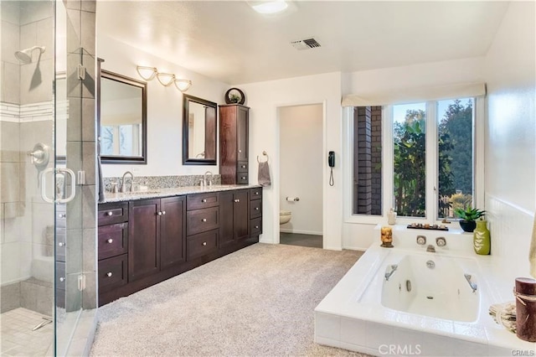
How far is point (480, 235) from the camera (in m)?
3.229
